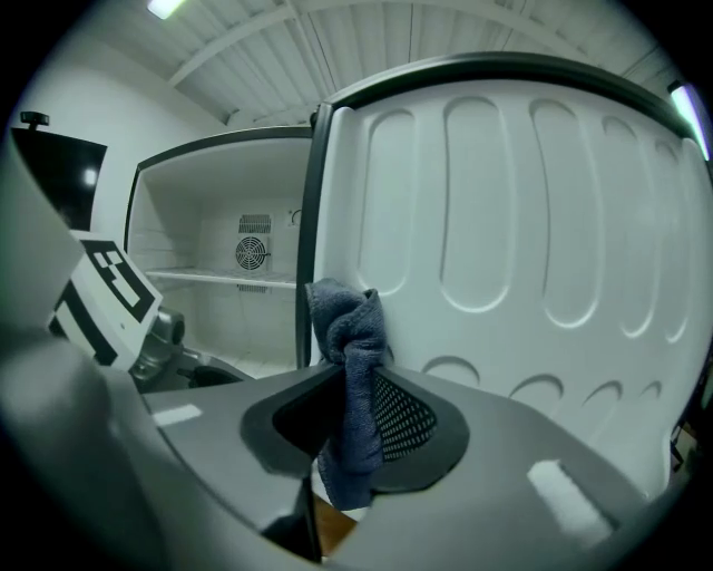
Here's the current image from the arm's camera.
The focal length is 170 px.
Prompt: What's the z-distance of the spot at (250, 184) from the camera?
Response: 28.4 centimetres, roughly.

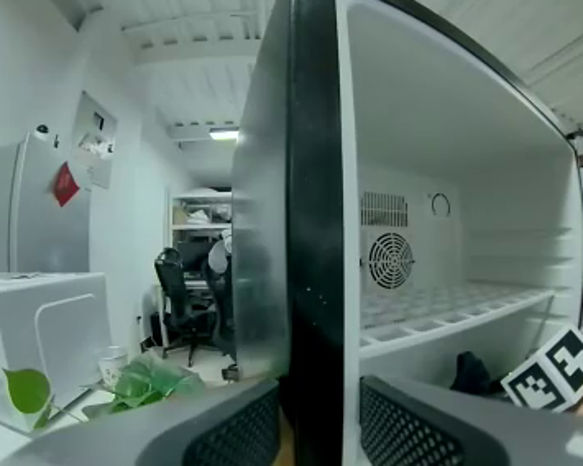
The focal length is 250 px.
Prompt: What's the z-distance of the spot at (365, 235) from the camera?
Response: 33.0 centimetres, roughly.

